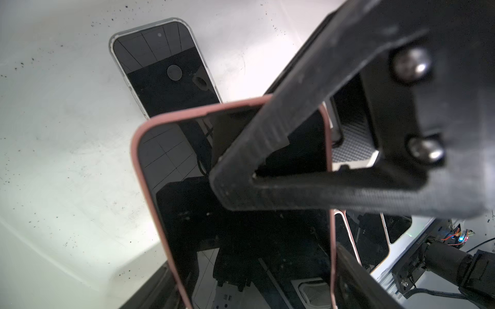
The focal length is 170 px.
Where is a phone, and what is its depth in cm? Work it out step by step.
Pixel: (155, 52)
Opposite edges: (128, 85), (201, 54)
Span in the image = √((201 - 128)² + (85 - 54)²) = 79 px
True span ≈ 7.6 cm
Depth = focal length · true span / span in the image = 170 · 7.6 / 79 = 16.4 cm
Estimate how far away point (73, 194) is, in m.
0.163
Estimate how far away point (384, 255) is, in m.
0.329
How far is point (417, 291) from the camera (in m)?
0.390
